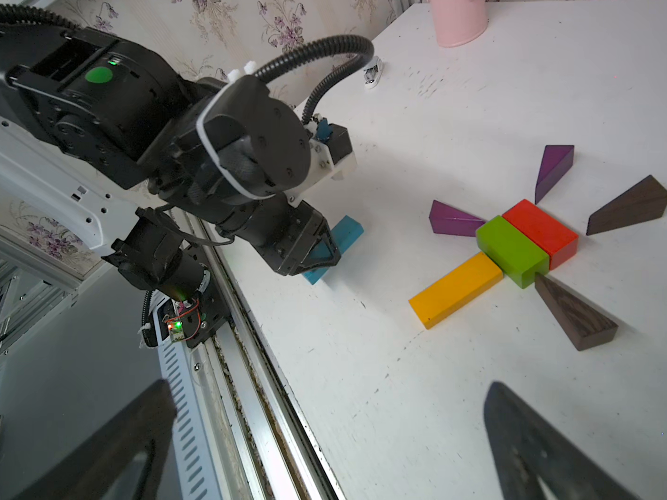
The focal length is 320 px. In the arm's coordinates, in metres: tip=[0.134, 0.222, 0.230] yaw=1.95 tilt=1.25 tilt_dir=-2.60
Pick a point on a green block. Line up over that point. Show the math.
Green block: pixel (510, 246)
Spot straight below the gripper: (449, 485)
Error right in the image ≈ 0.104 m
Error up in the image ≈ 0.164 m
Image right, in the arm's axes = (cos(yaw), sin(yaw)) = (cos(1.95), sin(1.95)) = (-0.370, 0.929)
Image up, in the arm's axes = (-sin(yaw), cos(yaw)) = (-0.929, -0.370)
Move = error right × image right + error up × image up = 0.104 × (-0.370, 0.929) + 0.164 × (-0.929, -0.370) = (-0.191, 0.036) m
New position = tip + move = (0.134, 0.222) + (-0.191, 0.036) = (-0.057, 0.258) m
Length of the move = √((-0.191)² + 0.036²) = 0.194 m
Already lined up (within 0.02 m)? 0.194 ≥ 0.02, so no
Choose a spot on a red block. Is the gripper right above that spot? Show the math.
Red block: pixel (541, 232)
Spot straight below the gripper: (449, 485)
Error right in the image ≈ 0.132 m
Error up in the image ≈ 0.170 m
Image right, in the arm's axes = (cos(yaw), sin(yaw)) = (cos(1.95), sin(1.95)) = (-0.370, 0.929)
Image up, in the arm's axes = (-sin(yaw), cos(yaw)) = (-0.929, -0.370)
Move = error right × image right + error up × image up = 0.132 × (-0.370, 0.929) + 0.170 × (-0.929, -0.370) = (-0.207, 0.060) m
New position = tip + move = (0.134, 0.222) + (-0.207, 0.060) = (-0.073, 0.282) m
Length of the move = √((-0.207)² + 0.060²) = 0.216 m
Lined up (within 0.02 m)? 0.216 ≥ 0.02, so no
